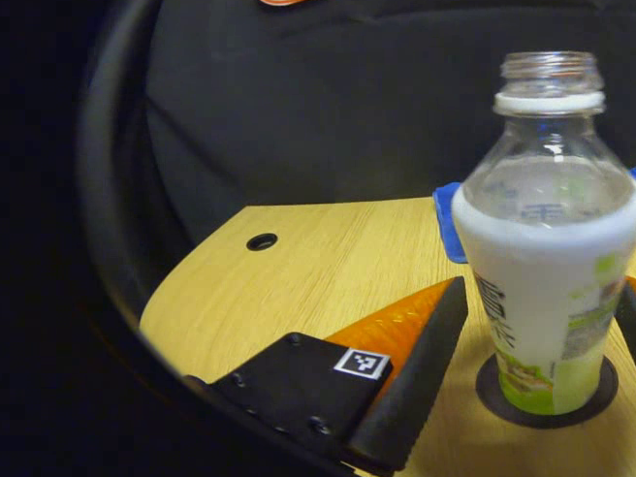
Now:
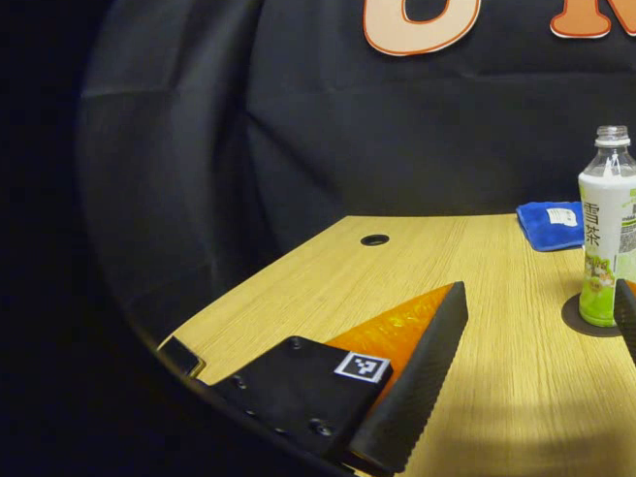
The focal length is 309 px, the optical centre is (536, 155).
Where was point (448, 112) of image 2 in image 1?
[340, 70]
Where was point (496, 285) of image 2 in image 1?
hidden
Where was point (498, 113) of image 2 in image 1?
[402, 66]
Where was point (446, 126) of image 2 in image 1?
[338, 88]
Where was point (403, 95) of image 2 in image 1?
[290, 53]
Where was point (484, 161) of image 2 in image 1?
[387, 131]
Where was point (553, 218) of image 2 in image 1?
hidden
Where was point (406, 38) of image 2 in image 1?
out of view
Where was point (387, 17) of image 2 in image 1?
out of view
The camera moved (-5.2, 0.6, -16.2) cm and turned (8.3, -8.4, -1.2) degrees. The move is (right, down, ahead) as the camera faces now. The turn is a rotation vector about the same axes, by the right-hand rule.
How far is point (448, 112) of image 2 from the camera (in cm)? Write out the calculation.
Match in image 1: (340, 70)
Lens distortion: too large to triangulate
Estimated depth ≈ 59.0 cm
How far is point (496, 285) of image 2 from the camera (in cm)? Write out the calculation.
Match in image 1: hidden, so can't triangulate
Estimated depth ≈ 36.0 cm
